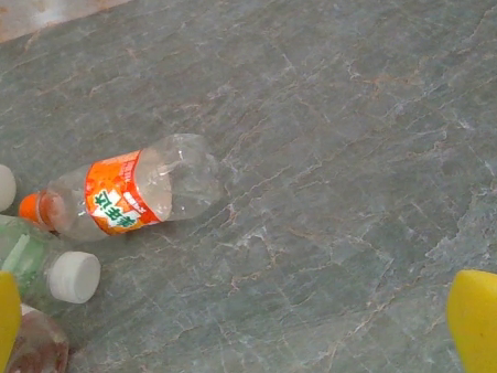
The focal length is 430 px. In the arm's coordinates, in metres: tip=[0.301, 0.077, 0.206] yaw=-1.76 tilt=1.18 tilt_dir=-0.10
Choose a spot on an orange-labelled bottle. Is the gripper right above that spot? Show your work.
Orange-labelled bottle: at (133, 190)
Going straight down, the gripper lands: below the picture
Error right in the picture ≈ -0.099 m
Error up in the picture ≈ 0.125 m
Picture right, in the arm's axes = (cos(yaw), sin(yaw)) = (cos(-1.76), sin(-1.76)) = (-0.188, -0.982)
Picture up, in the arm's axes = (-sin(yaw), cos(yaw)) = (0.982, -0.188)
Move = error right * picture right + error up * picture up = -0.099 * (-0.188, -0.982) + 0.125 * (0.982, -0.188) = (0.141, 0.074) m
Target = tip + move = (0.301, 0.077) + (0.141, 0.074) = (0.442, 0.151) m
Length of the move = sqrt(0.141^2 + 0.074^2) = 0.159 m
Lined up (within 0.02 m)? 0.159 >= 0.02, so no
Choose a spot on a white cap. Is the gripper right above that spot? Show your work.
White cap: at (75, 277)
Going straight down, the gripper lands: below the picture
Error right in the picture ≈ -0.137 m
Error up in the picture ≈ 0.073 m
Picture right, in the arm's axes = (cos(yaw), sin(yaw)) = (cos(-1.76), sin(-1.76)) = (-0.188, -0.982)
Picture up, in the arm's axes = (-sin(yaw), cos(yaw)) = (0.982, -0.188)
Move = error right * picture right + error up * picture up = -0.137 * (-0.188, -0.982) + 0.073 * (0.982, -0.188) = (0.097, 0.121) m
Target = tip + move = (0.301, 0.077) + (0.097, 0.121) = (0.398, 0.198) m
Length of the move = sqrt(0.097^2 + 0.121^2) = 0.155 m
Lined up (within 0.02 m)? 0.155 >= 0.02, so no
